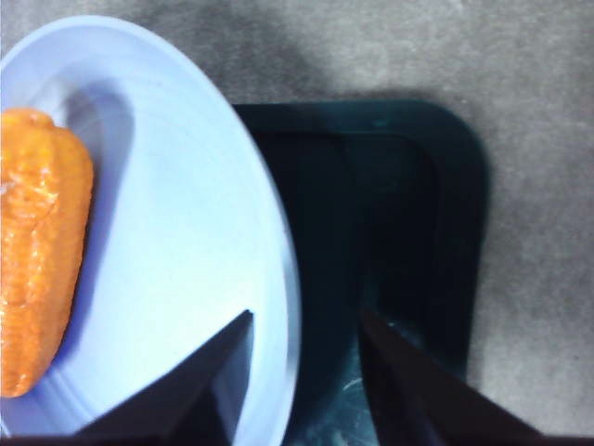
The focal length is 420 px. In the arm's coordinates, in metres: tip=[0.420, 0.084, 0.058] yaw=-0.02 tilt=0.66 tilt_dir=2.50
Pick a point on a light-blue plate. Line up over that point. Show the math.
Light-blue plate: at (187, 233)
Spot straight below the gripper: (307, 322)
Offset right in the image ≈ -0.062 m
Offset up in the image ≈ 0.025 m
Image right, in the arm's axes = (cos(yaw), sin(yaw)) = (cos(-0.02), sin(-0.02)) = (1.000, -0.020)
Image up, in the arm's axes = (-sin(yaw), cos(yaw)) = (0.020, 1.000)
Move = offset right × image right + offset up × image up = -0.062 × (1.000, -0.020) + 0.025 × (0.020, 1.000) = (-0.061, 0.026) m
Target = tip + move = (0.420, 0.084) + (-0.061, 0.026) = (0.359, 0.110) m
Distance to move = √((-0.061)² + 0.026²) = 0.066 m
Lined up before moving (within 0.02 m)? 0.066 ≥ 0.02, so no
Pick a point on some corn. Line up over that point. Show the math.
Corn: at (37, 252)
Spot straight below the gripper: (307, 322)
Offset right in the image ≈ -0.112 m
Offset up in the image ≈ 0.017 m
Image right, in the arm's axes = (cos(yaw), sin(yaw)) = (cos(-0.02), sin(-0.02)) = (1.000, -0.020)
Image up, in the arm's axes = (-sin(yaw), cos(yaw)) = (0.020, 1.000)
Move = offset right × image right + offset up × image up = -0.112 × (1.000, -0.020) + 0.017 × (0.020, 1.000) = (-0.112, 0.019) m
Target = tip + move = (0.420, 0.084) + (-0.112, 0.019) = (0.308, 0.103) m
Distance to move = √((-0.112)² + 0.019²) = 0.114 m
Lined up before moving (within 0.02 m)? 0.114 ≥ 0.02, so no
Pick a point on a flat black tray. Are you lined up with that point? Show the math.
Flat black tray: at (408, 233)
Spot straight below the gripper: (307, 322)
Offset right in the image ≈ 0.024 m
Offset up in the image ≈ 0.026 m
Image right, in the arm's axes = (cos(yaw), sin(yaw)) = (cos(-0.02), sin(-0.02)) = (1.000, -0.020)
Image up, in the arm's axes = (-sin(yaw), cos(yaw)) = (0.020, 1.000)
Move = offset right × image right + offset up × image up = 0.024 × (1.000, -0.020) + 0.026 × (0.020, 1.000) = (0.025, 0.026) m
Target = tip + move = (0.420, 0.084) + (0.025, 0.026) = (0.445, 0.110) m
Distance to move = √(0.025² + 0.026²) = 0.036 m
Lined up (within 0.02 m)? 0.036 ≥ 0.02, so no
